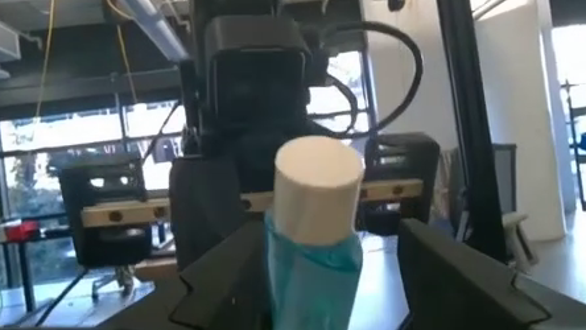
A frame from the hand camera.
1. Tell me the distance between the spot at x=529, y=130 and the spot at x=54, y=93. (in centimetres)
It's about 486.0 centimetres.
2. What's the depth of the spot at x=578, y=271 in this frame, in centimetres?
That's 323.9 centimetres.
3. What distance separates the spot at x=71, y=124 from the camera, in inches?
The spot at x=71, y=124 sits about 178.6 inches away.
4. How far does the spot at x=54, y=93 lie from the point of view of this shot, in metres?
I'd say 4.521 metres.
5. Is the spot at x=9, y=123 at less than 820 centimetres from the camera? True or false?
True.
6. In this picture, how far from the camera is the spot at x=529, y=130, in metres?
Looks like 4.083 metres.
